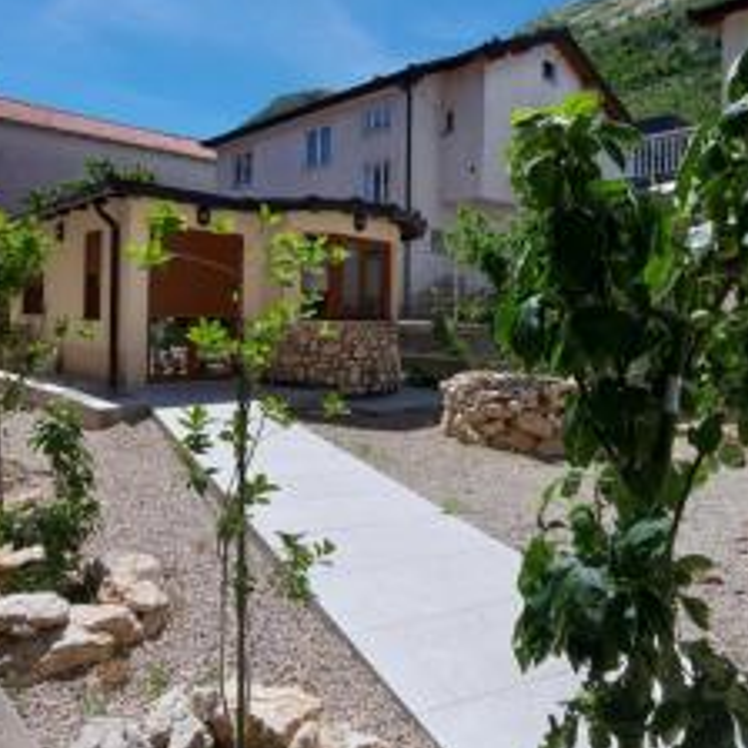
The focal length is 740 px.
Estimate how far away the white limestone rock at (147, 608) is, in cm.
408.2
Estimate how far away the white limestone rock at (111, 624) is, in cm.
381.9
